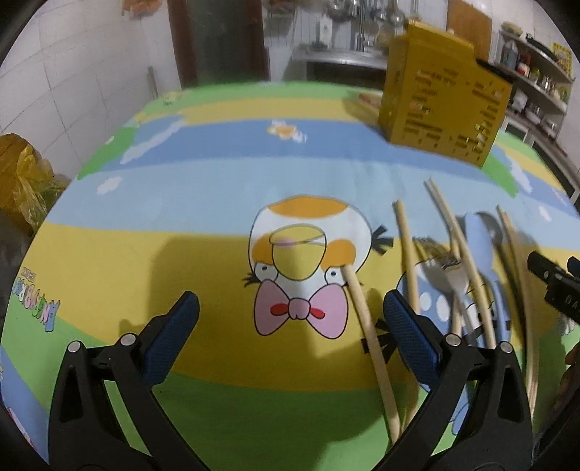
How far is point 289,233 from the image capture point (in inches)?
5.95

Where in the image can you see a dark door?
(217, 39)

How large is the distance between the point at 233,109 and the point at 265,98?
64 mm

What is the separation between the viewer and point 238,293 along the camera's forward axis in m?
0.125

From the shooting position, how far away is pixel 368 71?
76.8 cm

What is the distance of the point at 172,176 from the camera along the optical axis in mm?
197

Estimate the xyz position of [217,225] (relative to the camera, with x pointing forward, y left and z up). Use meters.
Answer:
(0.157, 0.052, 0.004)

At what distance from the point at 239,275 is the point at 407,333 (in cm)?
9.8

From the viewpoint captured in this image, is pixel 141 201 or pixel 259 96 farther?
pixel 259 96

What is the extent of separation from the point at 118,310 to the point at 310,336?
12.8 cm

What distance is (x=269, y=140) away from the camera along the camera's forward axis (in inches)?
9.03

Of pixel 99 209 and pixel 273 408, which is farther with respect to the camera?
pixel 99 209

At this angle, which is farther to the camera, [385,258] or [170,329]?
[385,258]

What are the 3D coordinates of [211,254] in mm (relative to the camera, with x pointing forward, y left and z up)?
(141, 52, -16)

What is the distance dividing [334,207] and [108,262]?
18.8cm

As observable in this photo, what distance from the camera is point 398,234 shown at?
14.8 cm

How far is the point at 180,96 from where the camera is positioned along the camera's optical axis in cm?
38.4

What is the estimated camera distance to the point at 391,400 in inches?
3.10
